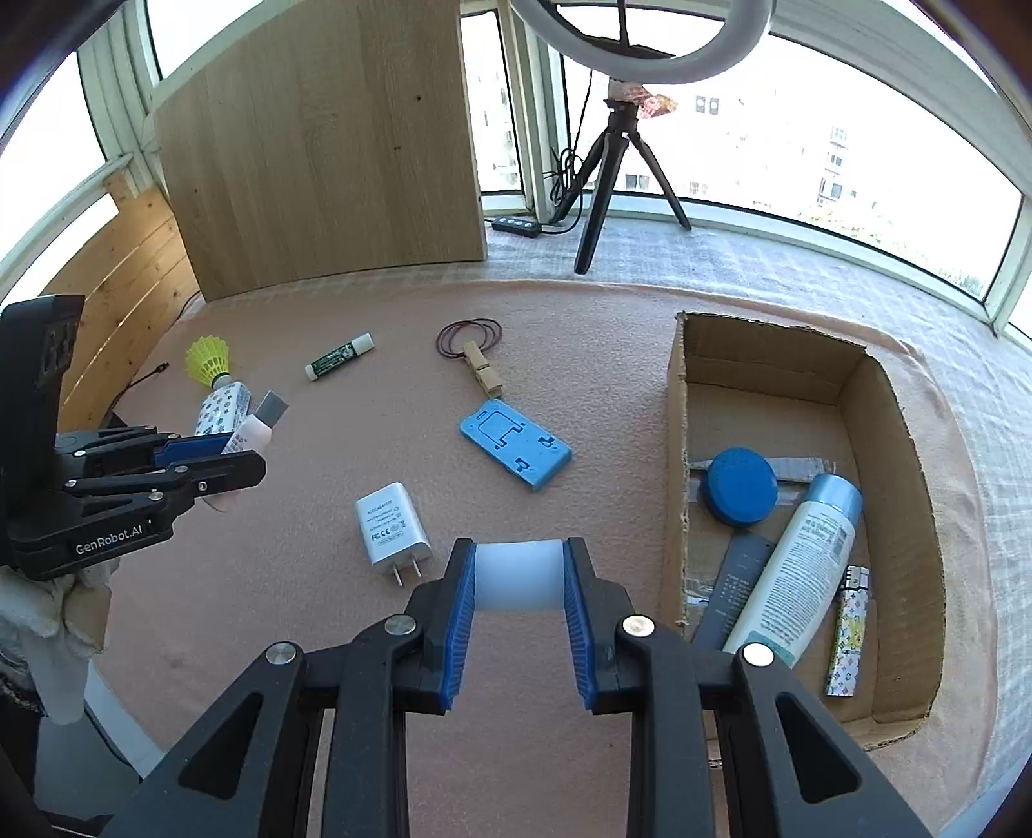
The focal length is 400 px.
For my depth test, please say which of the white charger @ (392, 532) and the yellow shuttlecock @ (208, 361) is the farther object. The yellow shuttlecock sits farther back.
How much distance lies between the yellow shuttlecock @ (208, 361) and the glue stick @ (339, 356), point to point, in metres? Estimated: 0.181 m.
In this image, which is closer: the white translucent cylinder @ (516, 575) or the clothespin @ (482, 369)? The white translucent cylinder, I think.
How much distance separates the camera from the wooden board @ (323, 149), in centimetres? I'd estimate 33.0 cm.
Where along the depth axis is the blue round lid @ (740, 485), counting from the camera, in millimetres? About 213 mm.
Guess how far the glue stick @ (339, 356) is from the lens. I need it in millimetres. Its depth is about 337 mm.
